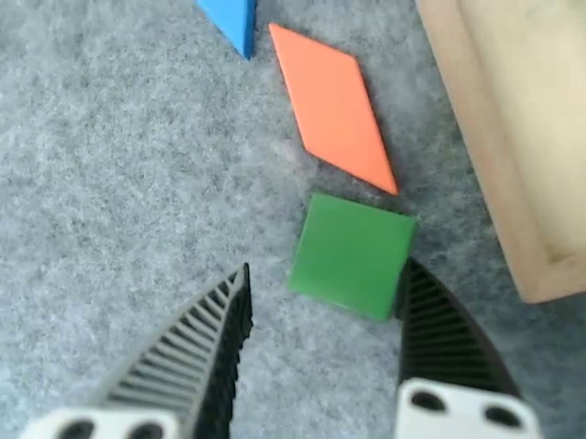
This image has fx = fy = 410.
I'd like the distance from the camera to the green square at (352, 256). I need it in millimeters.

The camera is 138 millimeters from the green square at (352, 256).

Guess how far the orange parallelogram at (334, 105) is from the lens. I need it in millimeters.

The depth is 140 millimeters.

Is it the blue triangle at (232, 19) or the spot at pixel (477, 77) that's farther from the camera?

Probably the blue triangle at (232, 19).

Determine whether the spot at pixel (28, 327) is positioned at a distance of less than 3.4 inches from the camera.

No

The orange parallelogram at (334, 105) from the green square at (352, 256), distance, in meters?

I'd say 0.051 meters.

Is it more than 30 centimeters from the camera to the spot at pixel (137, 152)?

No

